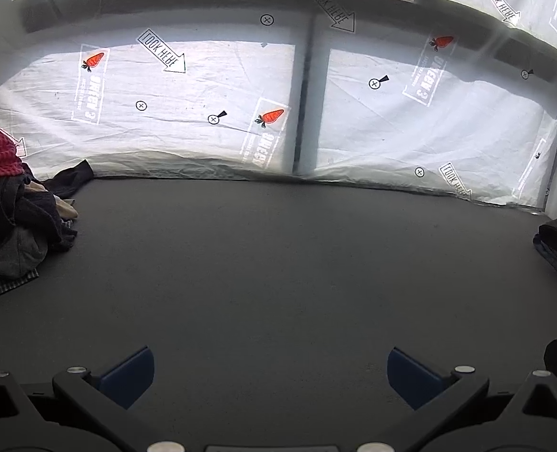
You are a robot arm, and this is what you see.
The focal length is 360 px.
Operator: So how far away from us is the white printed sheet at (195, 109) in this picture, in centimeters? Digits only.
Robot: 84.4
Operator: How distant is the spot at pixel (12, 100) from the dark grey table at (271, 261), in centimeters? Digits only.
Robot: 80.2
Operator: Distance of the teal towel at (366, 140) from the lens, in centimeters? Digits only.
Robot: no teal towel in this image
